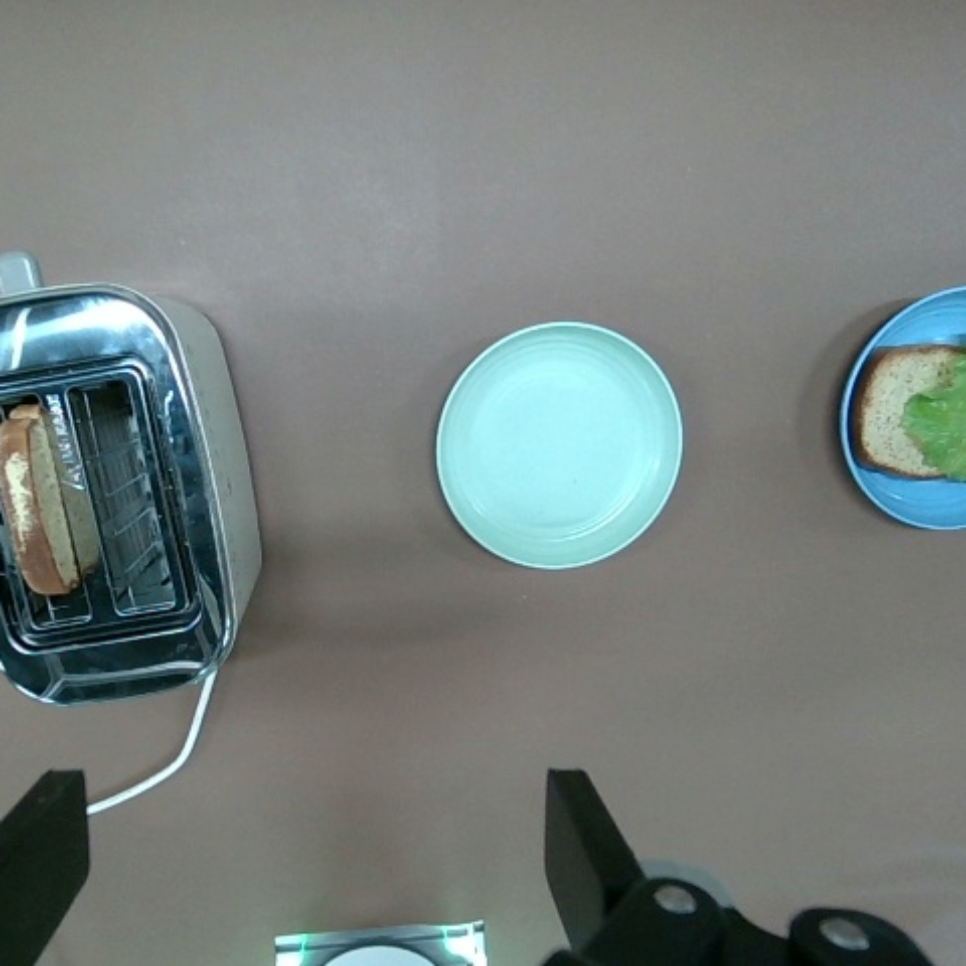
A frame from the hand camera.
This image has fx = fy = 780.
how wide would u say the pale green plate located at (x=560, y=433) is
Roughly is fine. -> ~20 cm.
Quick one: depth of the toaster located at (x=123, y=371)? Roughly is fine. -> ~44 cm.
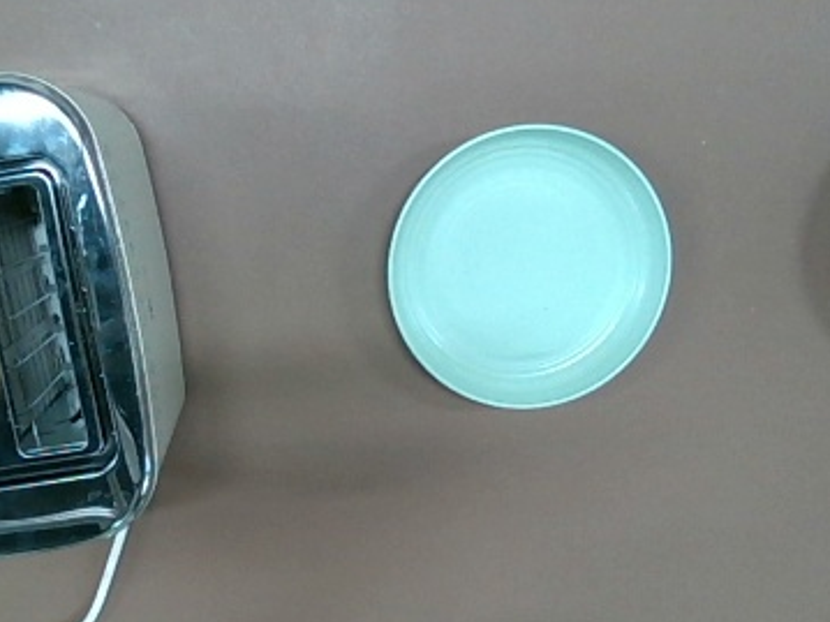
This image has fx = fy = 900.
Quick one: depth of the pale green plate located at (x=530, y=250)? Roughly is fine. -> ~63 cm.
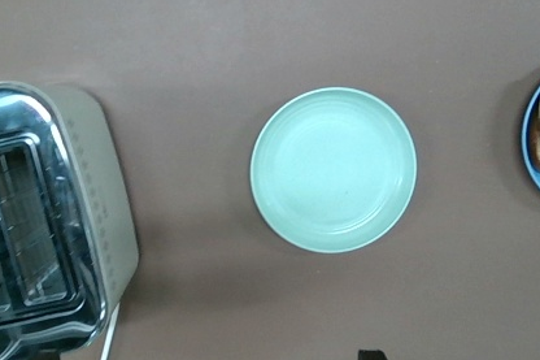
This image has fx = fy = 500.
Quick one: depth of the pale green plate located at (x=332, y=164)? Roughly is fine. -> ~61 cm.
